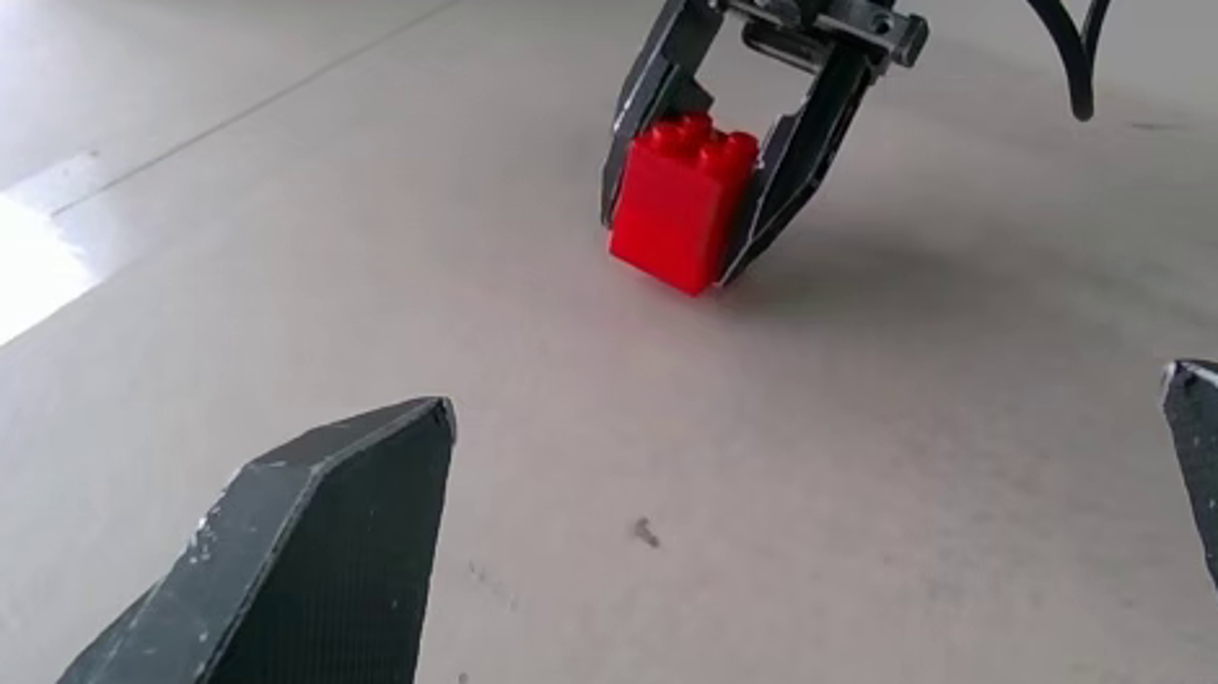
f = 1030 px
the red cube grasp width: 3 cm
physical length of the red cube: 5 cm
